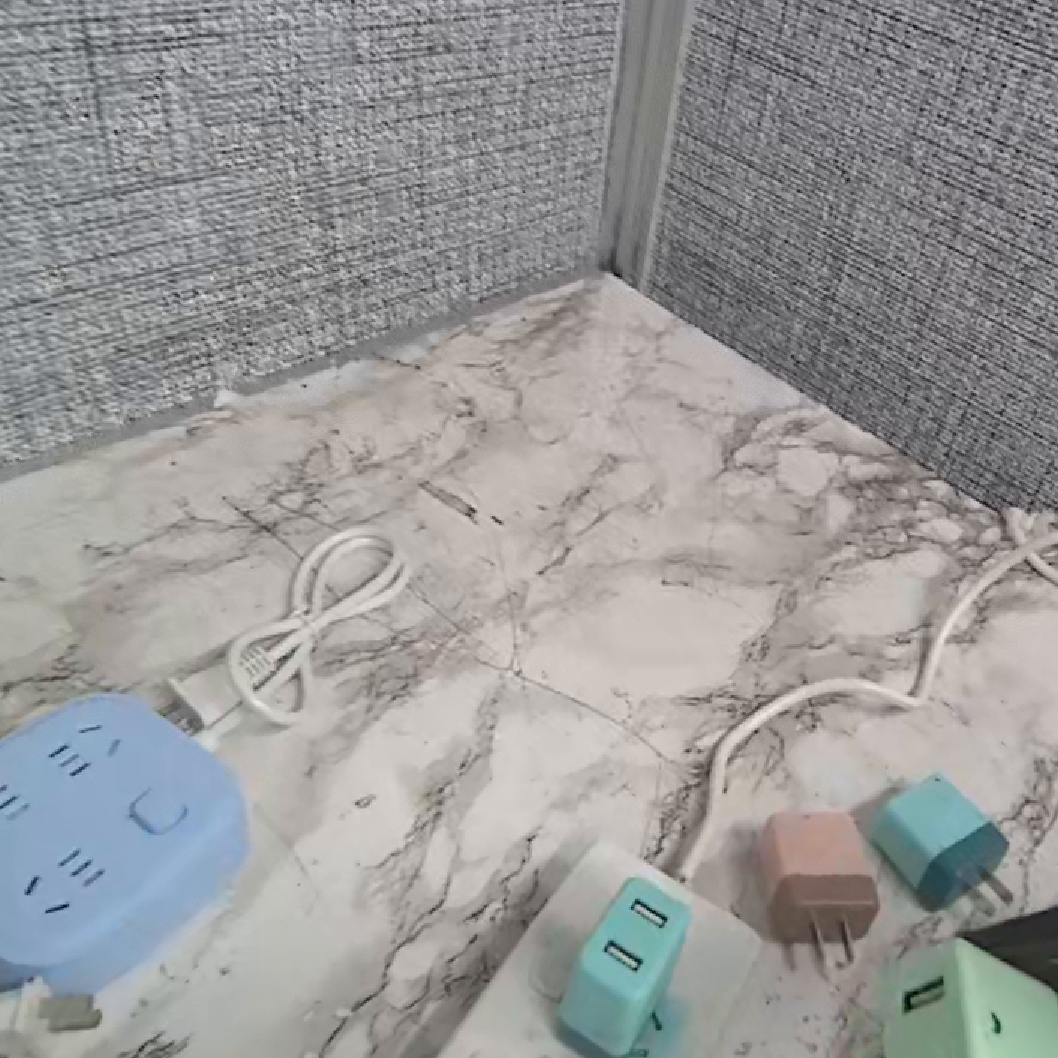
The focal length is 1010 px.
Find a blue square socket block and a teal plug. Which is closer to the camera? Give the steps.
Blue square socket block: pixel (69, 847), depth ≈ 35.5 cm
Teal plug: pixel (988, 1048), depth ≈ 20.2 cm
Comparison: 20.2 < 35.5
Closer: teal plug
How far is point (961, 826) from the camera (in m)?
0.438
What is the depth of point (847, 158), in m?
0.710
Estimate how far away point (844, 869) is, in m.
0.414
